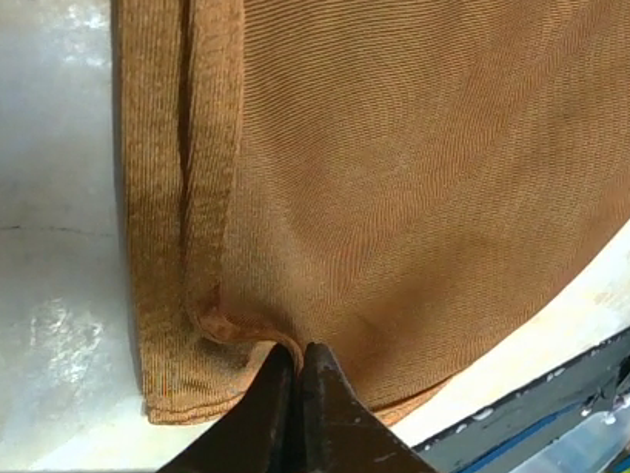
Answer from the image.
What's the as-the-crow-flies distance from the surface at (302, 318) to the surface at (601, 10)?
about 9.4 centimeters
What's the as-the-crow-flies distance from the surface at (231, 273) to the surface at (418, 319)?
about 7.4 centimeters
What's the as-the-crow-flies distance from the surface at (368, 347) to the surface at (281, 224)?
about 6.3 centimeters
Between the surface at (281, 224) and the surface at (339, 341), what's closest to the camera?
the surface at (281, 224)
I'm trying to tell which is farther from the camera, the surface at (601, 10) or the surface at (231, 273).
the surface at (601, 10)
